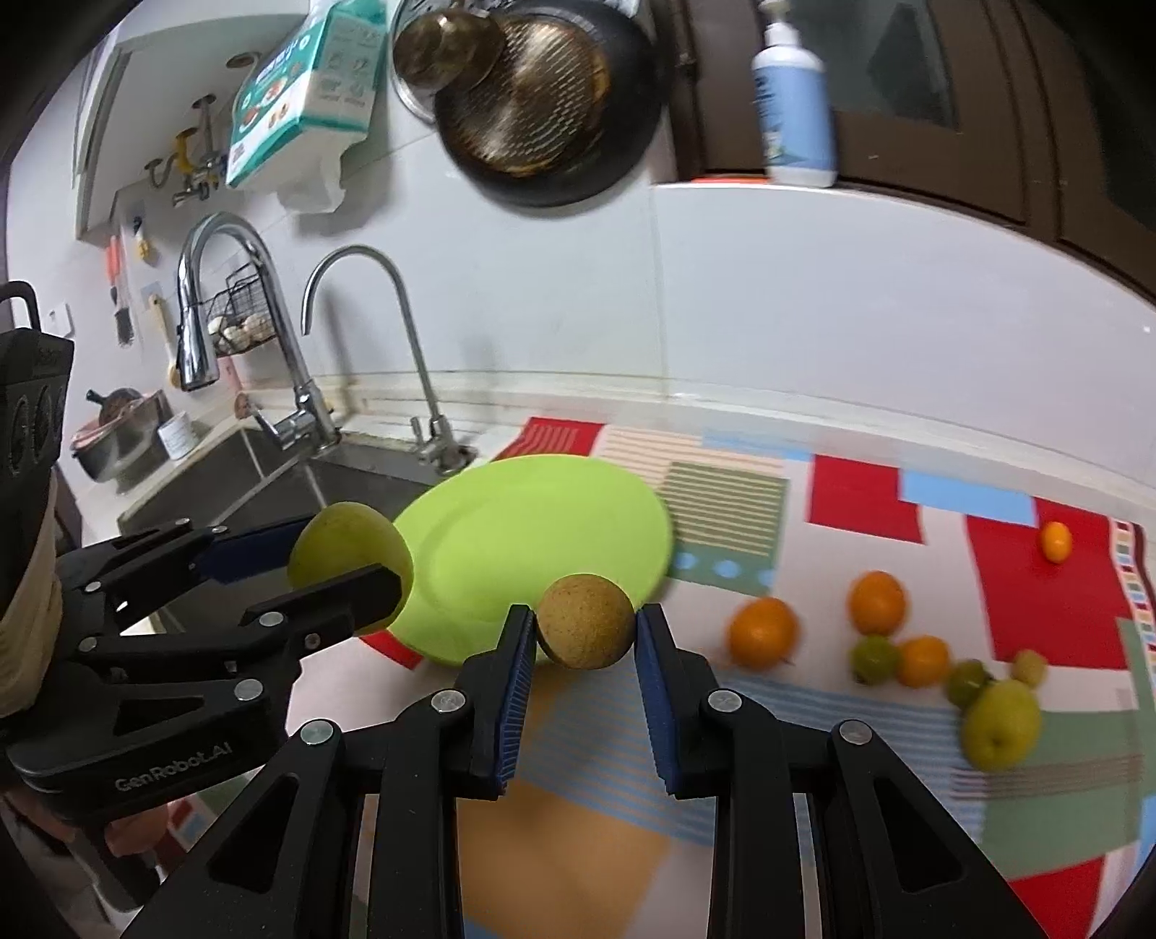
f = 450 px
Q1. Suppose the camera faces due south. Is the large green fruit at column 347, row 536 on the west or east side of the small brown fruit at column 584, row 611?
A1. east

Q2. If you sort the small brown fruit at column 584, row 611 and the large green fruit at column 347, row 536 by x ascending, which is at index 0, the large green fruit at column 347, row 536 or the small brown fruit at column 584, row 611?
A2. the large green fruit

